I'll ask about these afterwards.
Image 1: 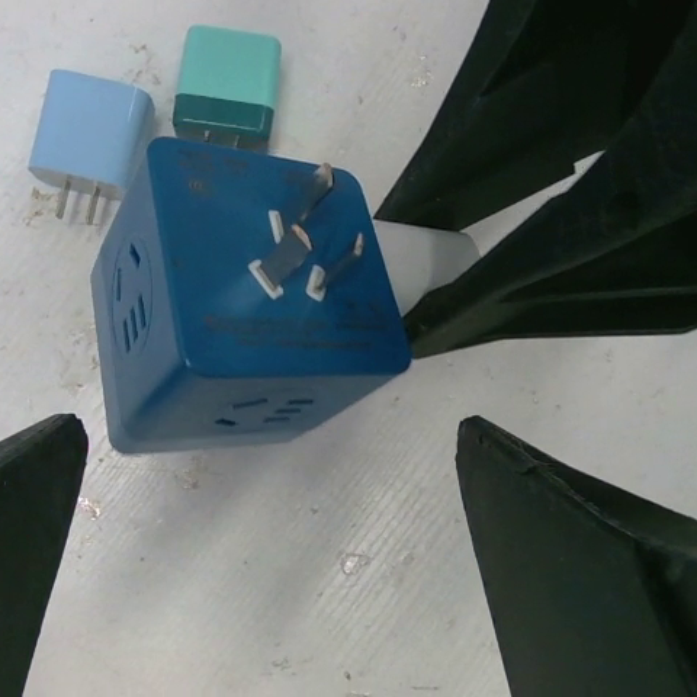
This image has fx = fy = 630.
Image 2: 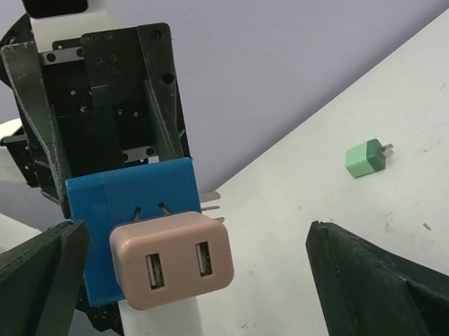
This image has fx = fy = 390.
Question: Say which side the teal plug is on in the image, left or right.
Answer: right

